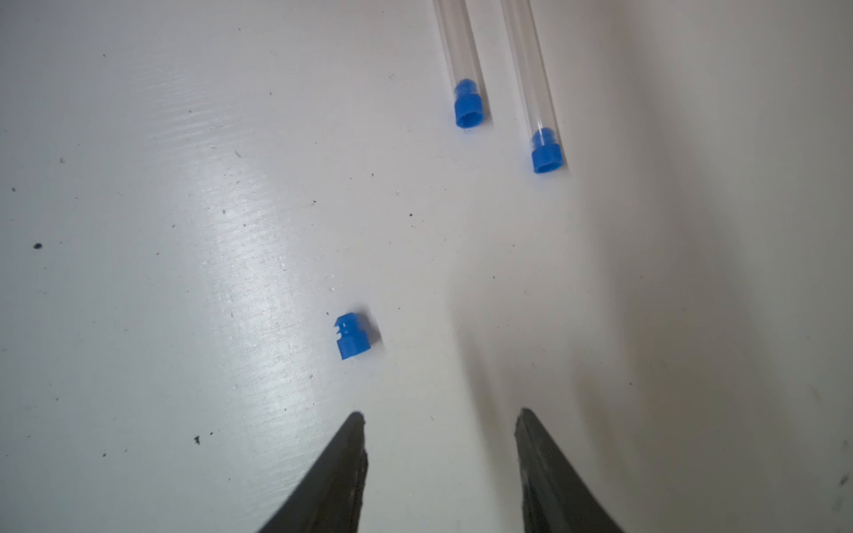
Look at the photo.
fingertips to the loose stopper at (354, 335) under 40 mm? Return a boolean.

False

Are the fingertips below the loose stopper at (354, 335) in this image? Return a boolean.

True

